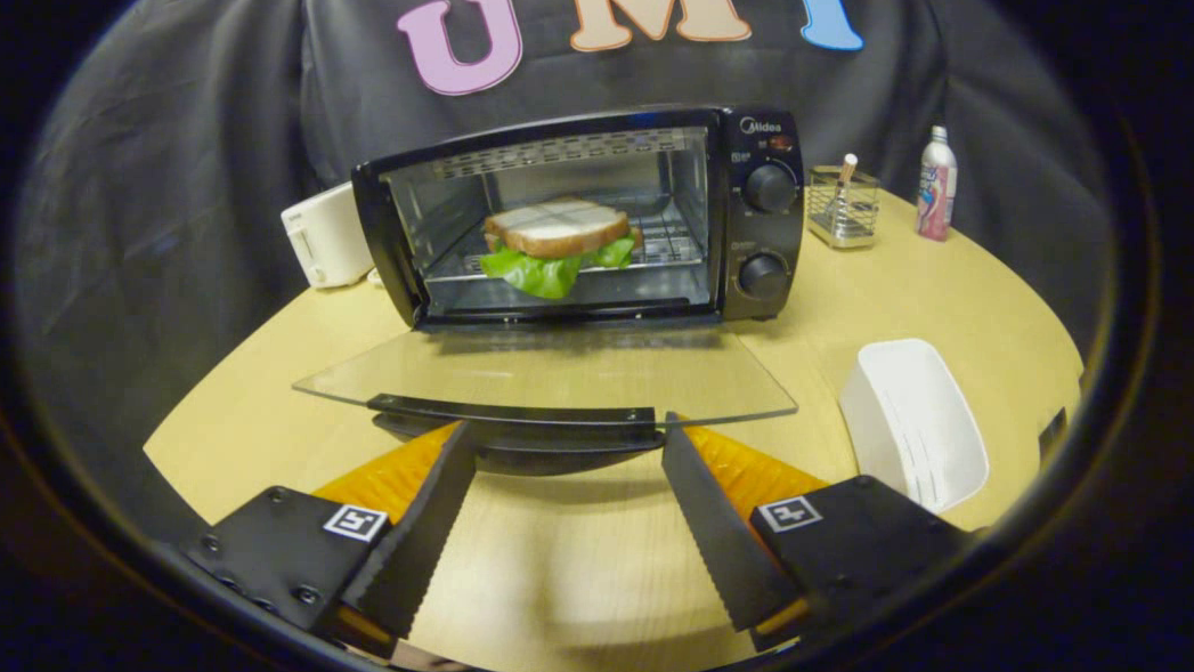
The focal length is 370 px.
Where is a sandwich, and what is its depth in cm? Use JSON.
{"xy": [559, 236], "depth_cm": 26.9}
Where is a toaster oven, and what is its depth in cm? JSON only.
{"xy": [701, 282], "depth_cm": 29.6}
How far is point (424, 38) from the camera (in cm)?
59.9
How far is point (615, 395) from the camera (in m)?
0.250
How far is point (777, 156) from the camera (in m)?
0.208
